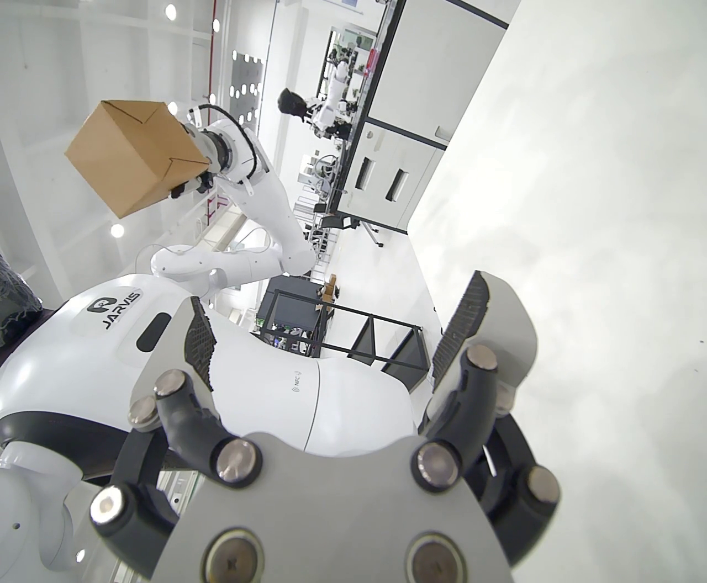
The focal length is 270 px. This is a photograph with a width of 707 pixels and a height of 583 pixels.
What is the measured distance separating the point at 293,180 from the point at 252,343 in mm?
6567

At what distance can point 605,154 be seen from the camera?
0.27 meters

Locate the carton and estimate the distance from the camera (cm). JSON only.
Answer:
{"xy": [133, 158], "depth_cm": 22.7}

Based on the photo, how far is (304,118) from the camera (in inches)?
83.78

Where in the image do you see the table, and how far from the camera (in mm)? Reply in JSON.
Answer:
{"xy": [580, 165], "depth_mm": 298}

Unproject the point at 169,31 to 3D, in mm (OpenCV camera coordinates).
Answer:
(-3165, -4619, 4449)

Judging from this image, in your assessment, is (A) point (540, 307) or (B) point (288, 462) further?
(A) point (540, 307)

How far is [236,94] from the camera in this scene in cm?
584.7

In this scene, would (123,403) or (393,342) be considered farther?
(393,342)

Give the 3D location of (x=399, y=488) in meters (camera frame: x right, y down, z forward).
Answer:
(0.012, 0.043, 0.054)

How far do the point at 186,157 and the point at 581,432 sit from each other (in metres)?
0.48

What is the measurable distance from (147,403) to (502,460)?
103mm

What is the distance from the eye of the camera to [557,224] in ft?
1.03

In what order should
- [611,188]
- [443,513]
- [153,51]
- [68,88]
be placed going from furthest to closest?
[153,51] → [68,88] → [611,188] → [443,513]

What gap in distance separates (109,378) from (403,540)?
0.40 metres

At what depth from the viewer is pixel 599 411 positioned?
21.9 centimetres

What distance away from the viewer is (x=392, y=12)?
0.69 metres

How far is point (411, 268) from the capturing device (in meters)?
2.55

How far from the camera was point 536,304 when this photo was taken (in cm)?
31.7
